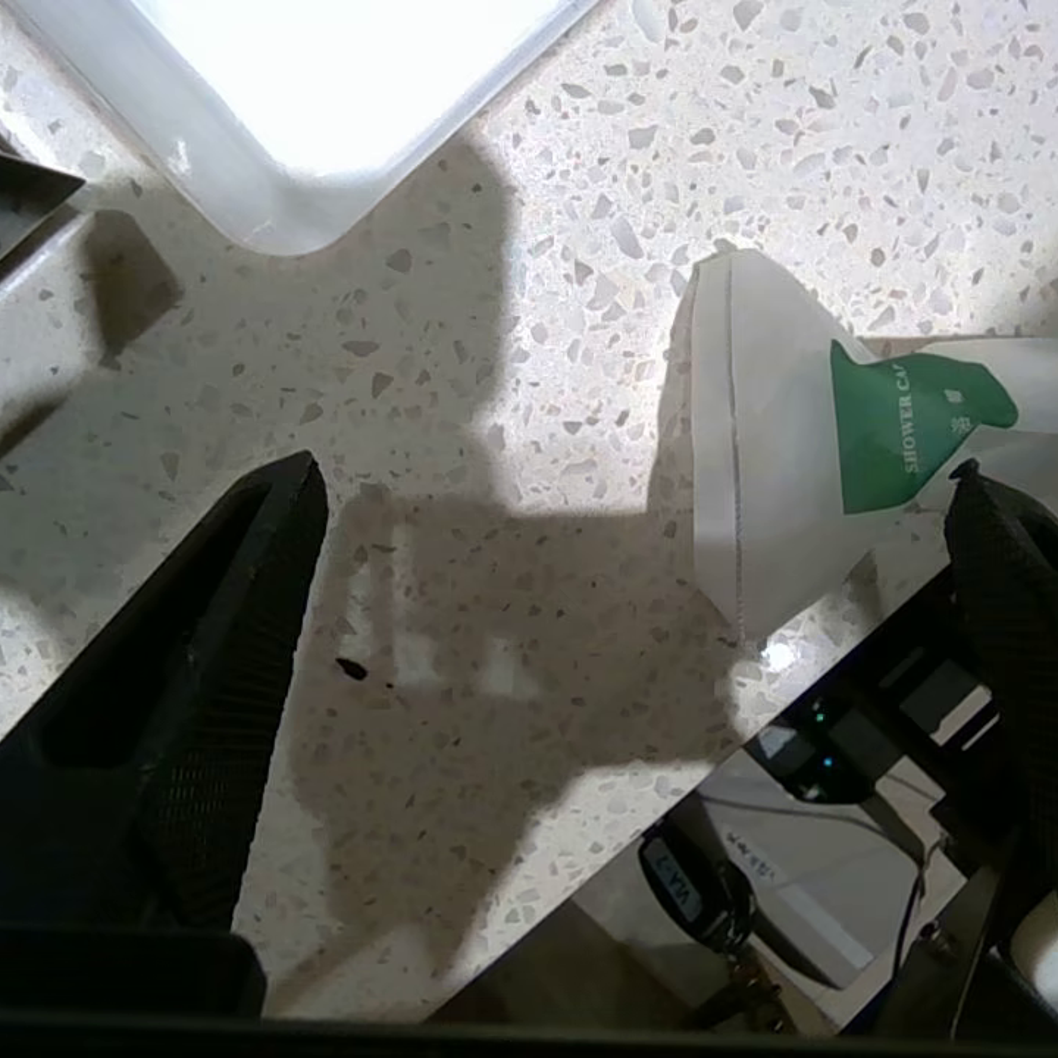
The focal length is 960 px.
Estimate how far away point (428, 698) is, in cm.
18.8
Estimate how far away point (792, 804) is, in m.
0.96
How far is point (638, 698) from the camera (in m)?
0.20
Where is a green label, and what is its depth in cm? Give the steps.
Location: (920, 398)
Edges: (838, 427), (1017, 411)
Apparent size = sqrt((1017 - 838)**2 + (427 - 411)**2) = 180 px
True size ~ 2.7 cm
Depth = focal length * true size / apparent size = 960 * 2.7 / 180 = 14.4 cm
